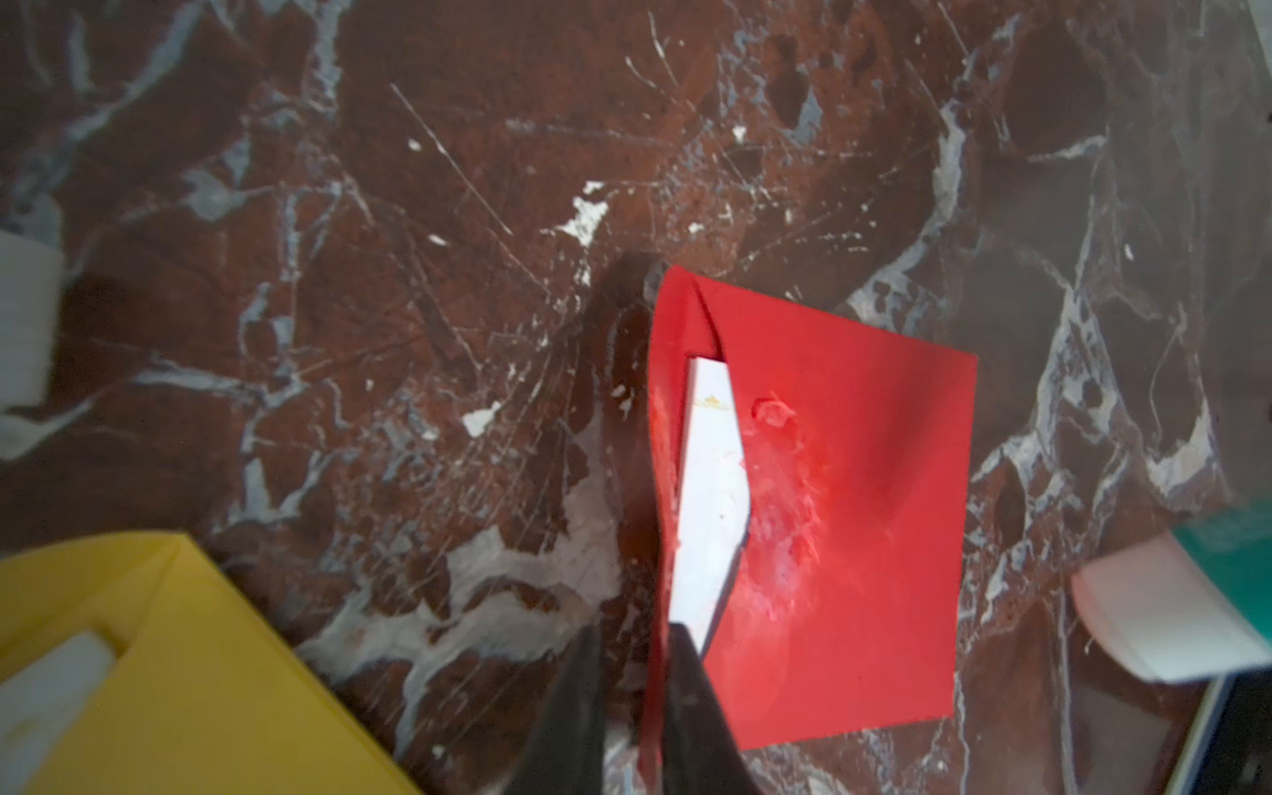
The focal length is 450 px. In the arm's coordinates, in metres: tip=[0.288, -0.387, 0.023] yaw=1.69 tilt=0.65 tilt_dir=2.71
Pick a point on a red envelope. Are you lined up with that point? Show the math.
Red envelope: pixel (832, 644)
Where the gripper would land if lowered vertically: (617, 628)
Gap right in the picture ≈ 0.061 m
Gap up in the picture ≈ -0.011 m
Picture right, in the arm's axes = (cos(yaw), sin(yaw)) = (cos(1.69), sin(1.69)) = (-0.119, 0.993)
Picture up, in the arm's axes = (-sin(yaw), cos(yaw)) = (-0.993, -0.119)
Move = gap right × picture right + gap up × picture up = 0.061 × (-0.119, 0.993) + (-0.011) × (-0.993, -0.119) = (0.004, 0.062) m
Goal = tip + move = (0.288, -0.387) + (0.004, 0.062) = (0.292, -0.325) m
Distance to move = √(0.004² + 0.062²) = 0.062 m
Lined up (within 0.02 m)? 0.062 ≥ 0.02, so no
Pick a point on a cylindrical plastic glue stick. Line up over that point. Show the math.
Cylindrical plastic glue stick: pixel (1137, 600)
Where the gripper would land if lowered vertically: (617, 628)
Gap right in the picture ≈ 0.085 m
Gap up in the picture ≈ 0.012 m
Picture right, in the arm's axes = (cos(yaw), sin(yaw)) = (cos(1.69), sin(1.69)) = (-0.119, 0.993)
Picture up, in the arm's axes = (-sin(yaw), cos(yaw)) = (-0.993, -0.119)
Move = gap right × picture right + gap up × picture up = 0.085 × (-0.119, 0.993) + 0.012 × (-0.993, -0.119) = (-0.022, 0.083) m
Goal = tip + move = (0.288, -0.387) + (-0.022, 0.083) = (0.266, -0.304) m
Distance to move = √((-0.022)² + 0.083²) = 0.086 m
Lined up before the move (within 0.02 m)? 0.086 ≥ 0.02, so no
